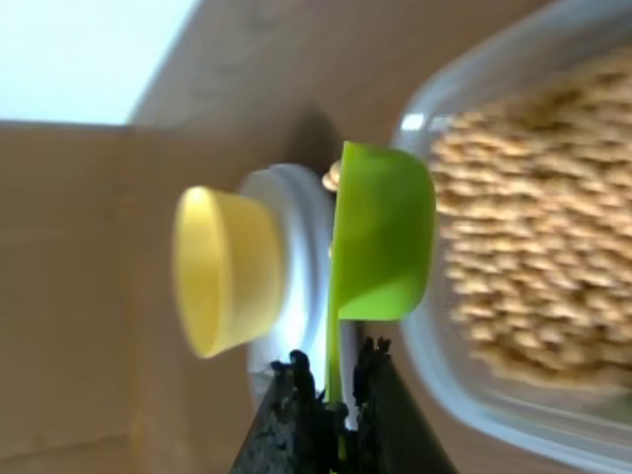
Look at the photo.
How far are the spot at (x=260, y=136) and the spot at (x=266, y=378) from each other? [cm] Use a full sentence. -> Between the spot at (x=260, y=136) and the spot at (x=266, y=378), the distance is 21.1 centimeters.
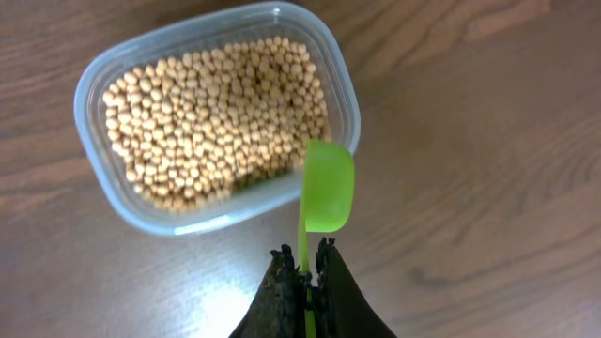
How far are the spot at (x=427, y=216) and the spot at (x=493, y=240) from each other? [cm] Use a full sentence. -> Between the spot at (x=427, y=216) and the spot at (x=493, y=240), the distance is 8.0 centimeters.
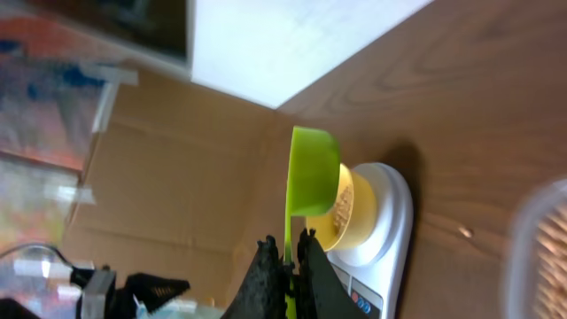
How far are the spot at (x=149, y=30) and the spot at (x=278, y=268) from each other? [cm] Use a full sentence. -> Between the spot at (x=149, y=30) and the spot at (x=278, y=268), the distance is 122.6 centimeters.
